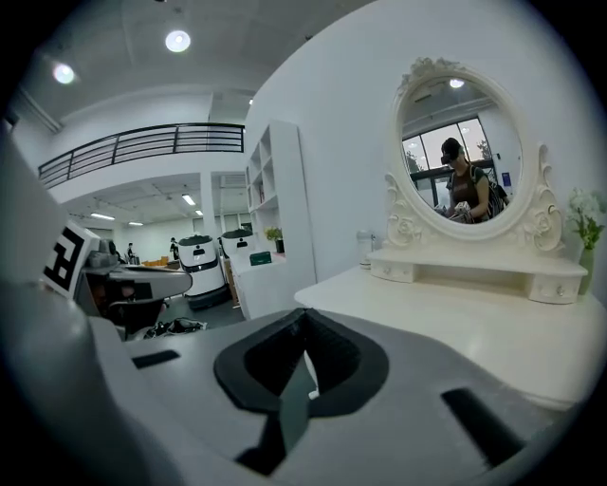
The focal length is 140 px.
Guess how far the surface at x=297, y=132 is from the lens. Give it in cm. 108.1
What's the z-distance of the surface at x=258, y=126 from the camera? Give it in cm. 193.5
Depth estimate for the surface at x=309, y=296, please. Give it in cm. 46.8
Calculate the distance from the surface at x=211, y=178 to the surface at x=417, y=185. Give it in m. 3.741
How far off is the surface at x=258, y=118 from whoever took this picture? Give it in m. 1.932
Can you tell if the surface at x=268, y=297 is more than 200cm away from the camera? no
